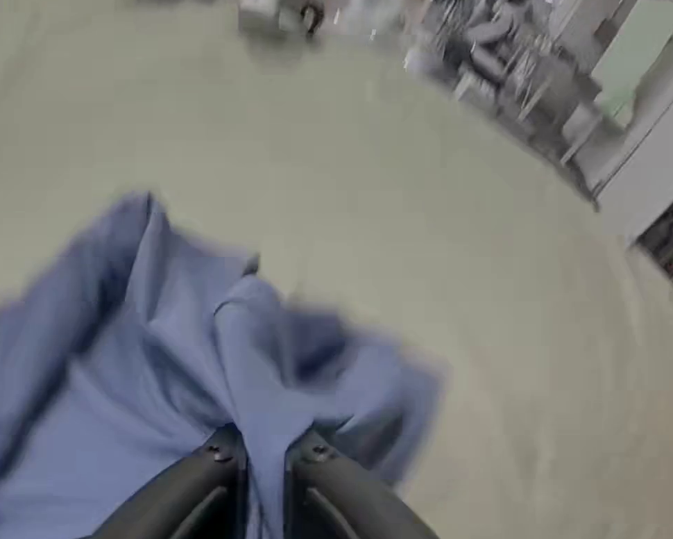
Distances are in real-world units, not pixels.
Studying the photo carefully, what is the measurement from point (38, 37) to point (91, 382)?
40.7cm

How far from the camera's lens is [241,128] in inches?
13.91

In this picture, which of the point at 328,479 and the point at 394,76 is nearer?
the point at 328,479

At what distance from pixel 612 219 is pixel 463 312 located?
3343mm

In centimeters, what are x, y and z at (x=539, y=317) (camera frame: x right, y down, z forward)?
(24.0, 5.6, 42.9)

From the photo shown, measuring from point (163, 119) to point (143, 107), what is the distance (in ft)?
0.083

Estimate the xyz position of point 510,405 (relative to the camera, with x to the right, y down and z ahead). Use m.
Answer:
(0.152, 0.115, 0.310)

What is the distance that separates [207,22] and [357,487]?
25.09 inches

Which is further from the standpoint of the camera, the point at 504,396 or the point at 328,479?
the point at 504,396

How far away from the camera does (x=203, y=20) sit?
1.669 ft

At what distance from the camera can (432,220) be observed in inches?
16.83

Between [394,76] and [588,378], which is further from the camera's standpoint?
[394,76]

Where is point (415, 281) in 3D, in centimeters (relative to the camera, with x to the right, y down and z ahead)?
(6.9, 1.1, 34.0)

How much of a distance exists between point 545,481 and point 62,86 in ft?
1.788

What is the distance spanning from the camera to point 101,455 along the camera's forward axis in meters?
0.126

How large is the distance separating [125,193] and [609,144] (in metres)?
4.422

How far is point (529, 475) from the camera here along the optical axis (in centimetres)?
27.3

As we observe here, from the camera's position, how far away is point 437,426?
10.11 inches

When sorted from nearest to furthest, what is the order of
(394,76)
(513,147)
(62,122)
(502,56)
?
(62,122)
(394,76)
(513,147)
(502,56)

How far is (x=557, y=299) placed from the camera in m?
0.488

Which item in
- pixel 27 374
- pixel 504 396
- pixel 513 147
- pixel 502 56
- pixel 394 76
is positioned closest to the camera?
pixel 27 374

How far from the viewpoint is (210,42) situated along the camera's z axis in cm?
45.9

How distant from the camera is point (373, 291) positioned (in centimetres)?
30.5
